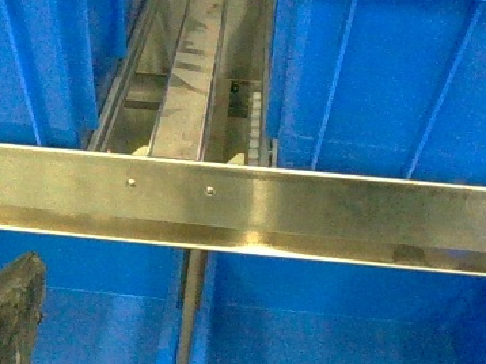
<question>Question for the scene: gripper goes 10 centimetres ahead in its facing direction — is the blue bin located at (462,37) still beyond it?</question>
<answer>yes</answer>
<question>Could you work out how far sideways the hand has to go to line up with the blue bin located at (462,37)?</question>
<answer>That's 12.3 centimetres to the right.</answer>
